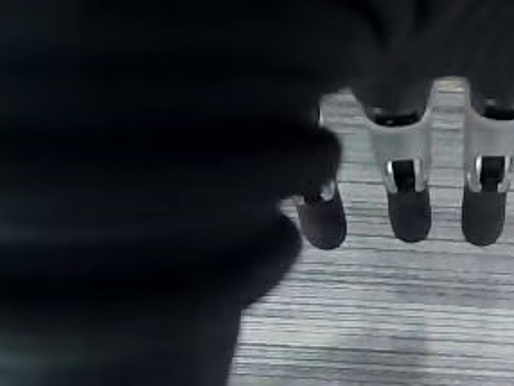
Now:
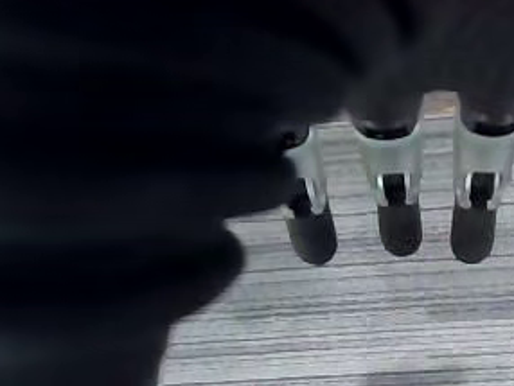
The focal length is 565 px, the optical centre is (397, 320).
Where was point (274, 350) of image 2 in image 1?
hidden
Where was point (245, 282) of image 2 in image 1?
hidden
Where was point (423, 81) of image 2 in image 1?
on the gripper
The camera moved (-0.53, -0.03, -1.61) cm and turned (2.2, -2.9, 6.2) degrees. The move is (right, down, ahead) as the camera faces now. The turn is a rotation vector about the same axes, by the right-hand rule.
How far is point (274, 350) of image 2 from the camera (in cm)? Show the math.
Match in image 1: hidden, so can't triangulate
Estimated depth: about 63.6 cm
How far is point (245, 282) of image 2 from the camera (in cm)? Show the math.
Match in image 1: hidden, so can't triangulate
Estimated depth: about 66.1 cm
